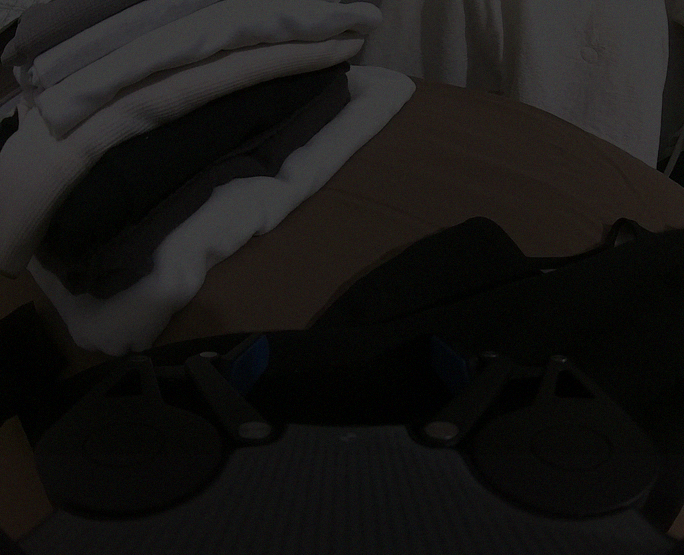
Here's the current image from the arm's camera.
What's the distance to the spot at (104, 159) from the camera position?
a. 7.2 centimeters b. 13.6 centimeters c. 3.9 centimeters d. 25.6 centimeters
b.
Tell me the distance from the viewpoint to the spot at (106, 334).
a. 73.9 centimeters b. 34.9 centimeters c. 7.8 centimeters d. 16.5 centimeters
d.
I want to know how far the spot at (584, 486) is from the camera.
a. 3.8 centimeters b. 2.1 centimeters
a.
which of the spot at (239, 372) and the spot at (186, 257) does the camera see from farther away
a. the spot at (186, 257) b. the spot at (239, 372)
a.
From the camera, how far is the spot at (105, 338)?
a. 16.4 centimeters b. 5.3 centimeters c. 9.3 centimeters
a.
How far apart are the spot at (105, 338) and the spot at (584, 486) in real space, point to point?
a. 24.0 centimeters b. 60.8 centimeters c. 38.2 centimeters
a.
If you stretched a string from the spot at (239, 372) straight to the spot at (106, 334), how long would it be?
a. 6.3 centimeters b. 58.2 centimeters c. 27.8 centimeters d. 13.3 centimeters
d.
